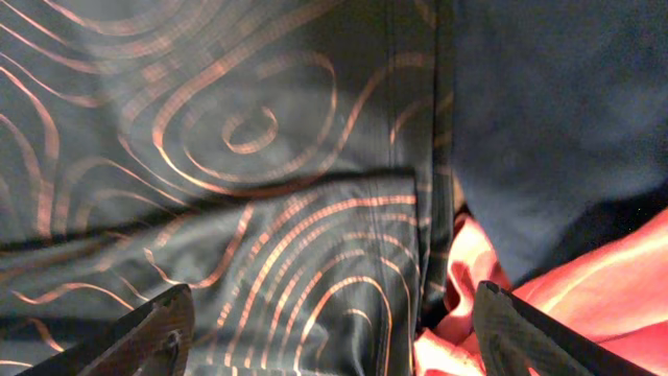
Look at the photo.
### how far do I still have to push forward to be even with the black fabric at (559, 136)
6.1 cm

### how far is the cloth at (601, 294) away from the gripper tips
10.5 cm

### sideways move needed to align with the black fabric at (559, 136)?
Right: 9.2 cm

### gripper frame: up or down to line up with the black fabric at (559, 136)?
Up

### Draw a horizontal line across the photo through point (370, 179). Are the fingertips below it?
Yes

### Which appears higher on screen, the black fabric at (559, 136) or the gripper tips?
The black fabric at (559, 136)

